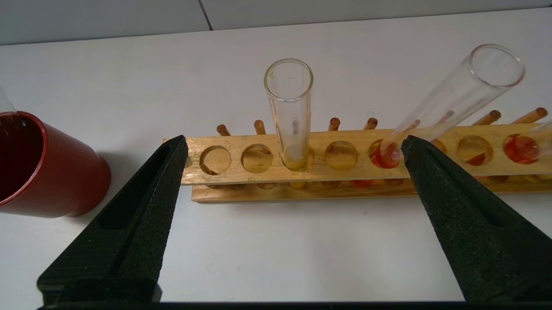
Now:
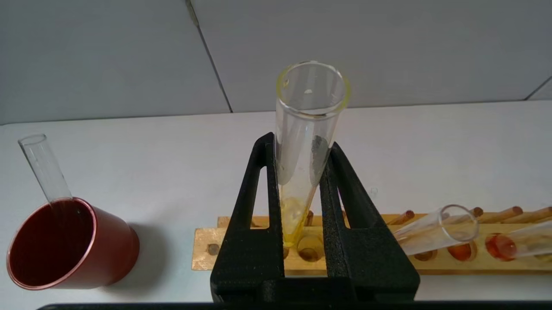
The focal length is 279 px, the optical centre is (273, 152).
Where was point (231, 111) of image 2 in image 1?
[211, 28]
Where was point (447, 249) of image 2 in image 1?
[458, 154]
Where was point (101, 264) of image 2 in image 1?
[59, 190]
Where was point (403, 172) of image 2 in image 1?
[404, 90]
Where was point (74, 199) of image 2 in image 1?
[19, 113]
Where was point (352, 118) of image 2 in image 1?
[348, 33]
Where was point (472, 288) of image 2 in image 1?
hidden
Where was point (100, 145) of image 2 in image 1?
[61, 72]
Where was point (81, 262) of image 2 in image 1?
[28, 184]
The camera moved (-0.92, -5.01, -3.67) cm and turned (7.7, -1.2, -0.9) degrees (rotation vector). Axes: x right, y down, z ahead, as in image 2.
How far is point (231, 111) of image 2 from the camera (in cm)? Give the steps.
Match in image 1: (211, 28)
Lens distortion: small
With the camera's turn undone = (211, 28) rotated by (-7.7, 1.2, 0.9) degrees = (222, 70)
Disparity in y = 70 - 111 = -41 px
Pixels from centre = 70 - 152 = -82 px
Depth = (focal length * move down - pixels from centre * move ahead) / disparity = (279 * (-5.01) - (-82) * (-3.67)) / (-41) = (-1397.79 - 300.94) / (-41) = -1698.73 / (-41) = 41.4 cm
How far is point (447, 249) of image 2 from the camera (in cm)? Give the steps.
Match in image 1: (458, 154)
Lens distortion: small
With the camera's turn undone = (458, 154) rotated by (-7.7, 1.2, 0.9) degrees = (468, 195)
Disparity in y = 195 - 249 = -54 px
Pixels from centre = 195 - 152 = 43 px
Depth = (focal length * move down - pixels from centre * move ahead) / disparity = (279 * (-5.01) - 43 * (-3.67)) / (-54) = (-1397.79 - (-157.81)) / (-54) = -1239.98 / (-54) = 23.0 cm
